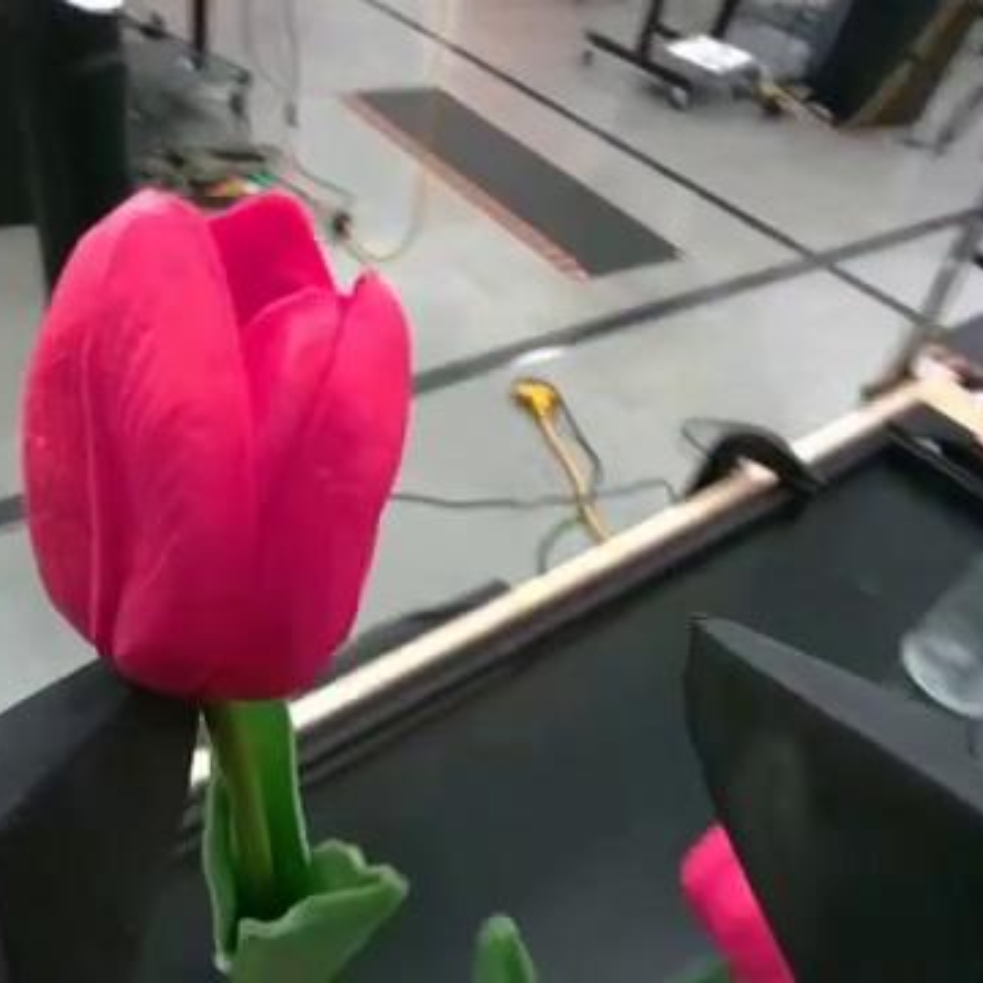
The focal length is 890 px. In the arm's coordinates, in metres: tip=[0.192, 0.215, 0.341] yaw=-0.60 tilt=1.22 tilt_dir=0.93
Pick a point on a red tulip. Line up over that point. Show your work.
Red tulip: at (217, 451)
Going straight down, the gripper lands: below the picture
Error right in the picture ≈ -0.027 m
Error up in the picture ≈ -0.011 m (measured parallel to the ground, though from here the point appears above the landing spot)
Picture right, in the arm's axes = (cos(yaw), sin(yaw)) = (cos(-0.60), sin(-0.60)) = (0.825, -0.565)
Picture up, in the arm's axes = (-sin(yaw), cos(yaw)) = (0.565, 0.825)
Move = error right × picture right + error up × picture up = -0.027 × (0.825, -0.565) + (-0.011) × (0.565, 0.825) = (-0.028, 0.006) m
Goal = tip + move = (0.192, 0.215) + (-0.028, 0.006) = (0.164, 0.221) m
Distance to move = √((-0.028)² + 0.006²) = 0.029 m
Lined up before the move (within 0.02 m)? 0.029 ≥ 0.02, so no
